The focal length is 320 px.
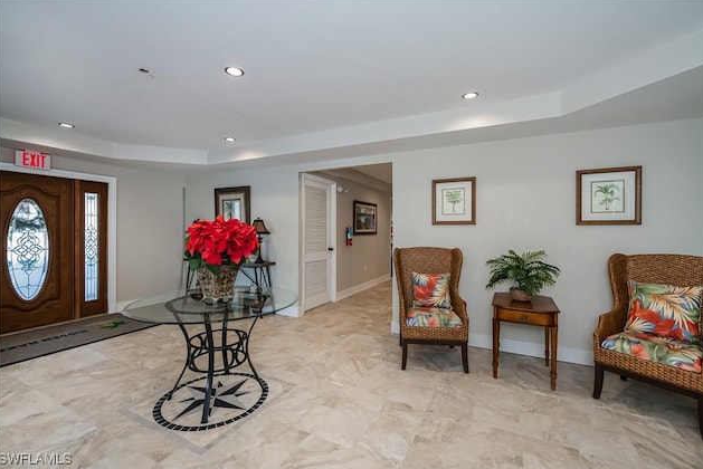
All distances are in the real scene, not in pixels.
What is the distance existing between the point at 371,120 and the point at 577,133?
1.96 metres

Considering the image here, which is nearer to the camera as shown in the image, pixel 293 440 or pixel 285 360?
pixel 293 440

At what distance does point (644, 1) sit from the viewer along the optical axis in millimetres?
1607

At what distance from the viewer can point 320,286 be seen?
5358mm

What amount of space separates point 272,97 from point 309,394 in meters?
2.44

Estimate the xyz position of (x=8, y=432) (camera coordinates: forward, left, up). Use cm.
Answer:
(203, 213, -123)

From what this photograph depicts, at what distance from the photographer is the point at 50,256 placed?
13.9 ft

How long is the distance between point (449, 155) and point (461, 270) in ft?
4.22

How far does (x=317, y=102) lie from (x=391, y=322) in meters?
2.77

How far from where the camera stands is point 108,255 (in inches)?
187

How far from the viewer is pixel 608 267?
2.72 metres

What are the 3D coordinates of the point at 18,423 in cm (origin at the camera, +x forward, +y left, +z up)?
(212, 217, -123)

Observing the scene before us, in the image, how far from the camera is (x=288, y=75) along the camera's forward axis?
2372mm

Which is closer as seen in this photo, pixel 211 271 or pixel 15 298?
pixel 211 271

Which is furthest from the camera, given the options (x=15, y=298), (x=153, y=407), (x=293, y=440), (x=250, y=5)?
(x=15, y=298)

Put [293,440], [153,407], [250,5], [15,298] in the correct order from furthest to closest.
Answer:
1. [15,298]
2. [153,407]
3. [293,440]
4. [250,5]

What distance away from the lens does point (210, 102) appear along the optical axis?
113 inches

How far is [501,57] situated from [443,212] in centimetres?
178

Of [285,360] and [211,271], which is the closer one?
[211,271]

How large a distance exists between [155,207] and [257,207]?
1804 mm

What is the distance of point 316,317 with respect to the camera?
467 cm

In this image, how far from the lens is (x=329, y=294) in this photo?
221 inches

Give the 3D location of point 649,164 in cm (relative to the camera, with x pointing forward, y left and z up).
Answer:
(282, -260, 61)
